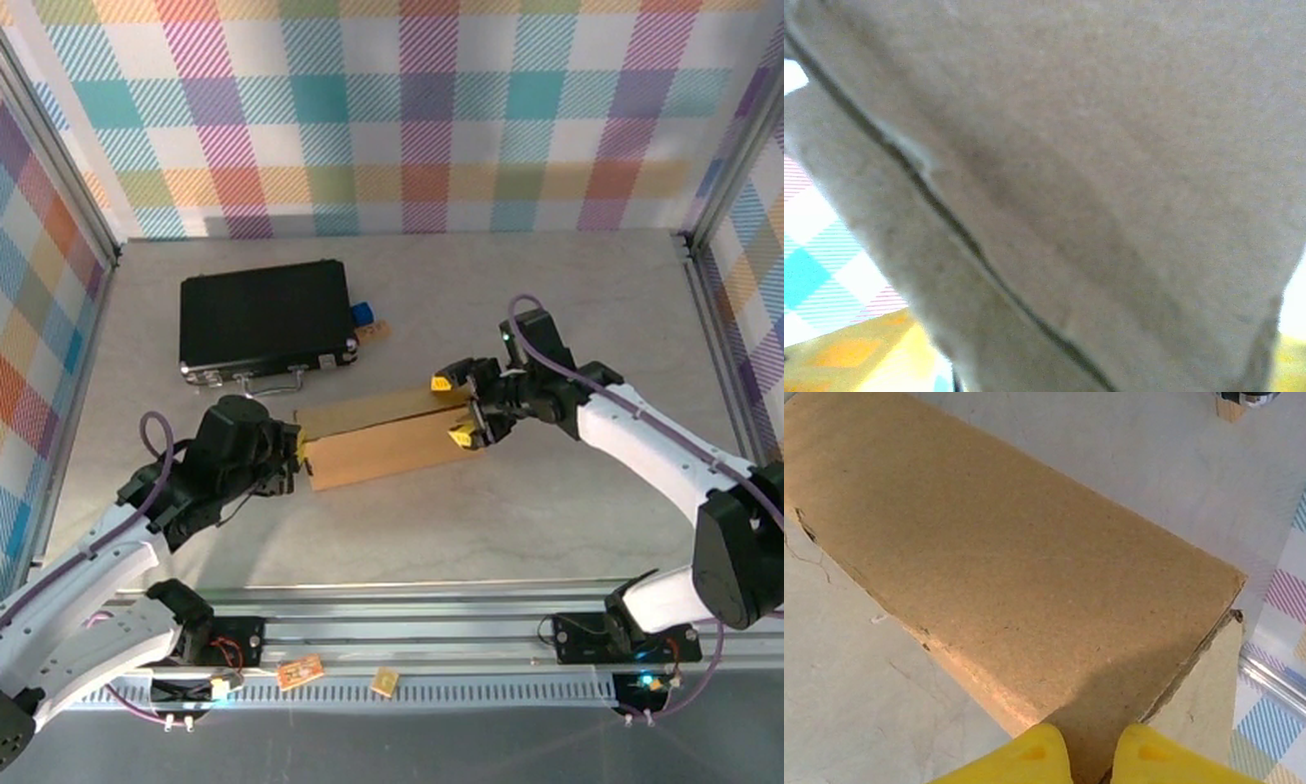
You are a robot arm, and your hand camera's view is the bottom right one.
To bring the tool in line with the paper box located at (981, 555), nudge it left.
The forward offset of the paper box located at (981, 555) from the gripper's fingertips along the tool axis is 3.8 cm.
